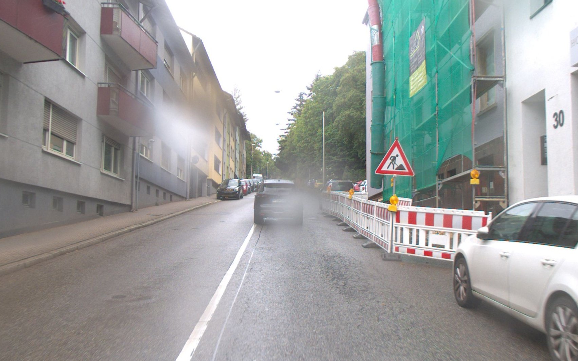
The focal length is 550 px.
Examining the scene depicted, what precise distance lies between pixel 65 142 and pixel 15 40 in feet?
17.8

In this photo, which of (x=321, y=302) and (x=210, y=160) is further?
(x=210, y=160)

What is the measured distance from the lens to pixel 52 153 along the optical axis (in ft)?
50.0

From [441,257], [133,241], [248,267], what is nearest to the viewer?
[248,267]

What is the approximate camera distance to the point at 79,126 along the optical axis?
58.6 feet

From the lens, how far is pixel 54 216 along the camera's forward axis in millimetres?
15814

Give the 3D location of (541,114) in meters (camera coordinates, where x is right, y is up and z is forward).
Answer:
(5.63, 1.41, 12.31)

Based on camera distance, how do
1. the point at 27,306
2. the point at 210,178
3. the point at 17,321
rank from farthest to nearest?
the point at 210,178
the point at 27,306
the point at 17,321

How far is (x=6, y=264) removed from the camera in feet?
32.0

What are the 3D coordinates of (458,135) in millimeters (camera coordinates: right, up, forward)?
(4255, 1077, 13804)

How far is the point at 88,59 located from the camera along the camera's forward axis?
60.0 feet

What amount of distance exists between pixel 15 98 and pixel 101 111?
6103mm

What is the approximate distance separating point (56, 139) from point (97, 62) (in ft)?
12.4

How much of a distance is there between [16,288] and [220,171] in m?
52.1

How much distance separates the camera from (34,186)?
568 inches

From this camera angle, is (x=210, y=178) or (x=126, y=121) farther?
(x=210, y=178)

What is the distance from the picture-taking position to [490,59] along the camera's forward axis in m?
15.1

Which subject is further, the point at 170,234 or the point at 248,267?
the point at 170,234

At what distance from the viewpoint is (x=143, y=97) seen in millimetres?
26236

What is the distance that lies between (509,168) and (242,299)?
8216mm

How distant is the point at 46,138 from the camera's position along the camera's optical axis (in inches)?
614

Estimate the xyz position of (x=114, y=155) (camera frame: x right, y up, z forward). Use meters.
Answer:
(-7.01, 0.98, 22.00)

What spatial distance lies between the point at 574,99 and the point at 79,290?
30.1 feet
